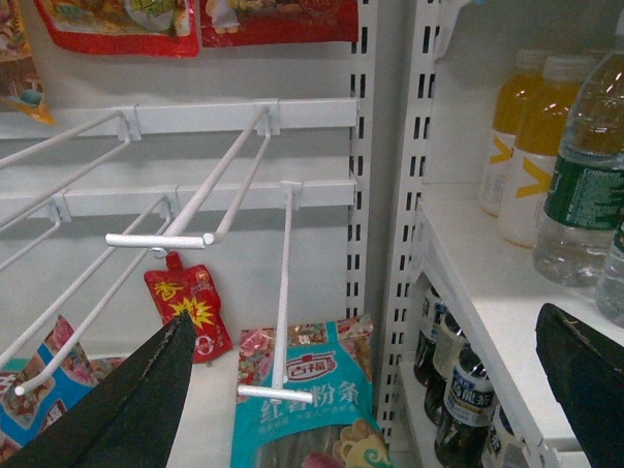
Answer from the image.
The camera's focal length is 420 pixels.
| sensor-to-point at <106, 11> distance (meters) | 0.385 |
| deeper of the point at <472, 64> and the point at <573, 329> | point at <472, 64> |
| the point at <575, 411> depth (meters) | 0.084 |
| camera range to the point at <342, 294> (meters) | 0.629 |
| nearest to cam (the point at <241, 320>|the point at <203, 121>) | point at <203, 121> |
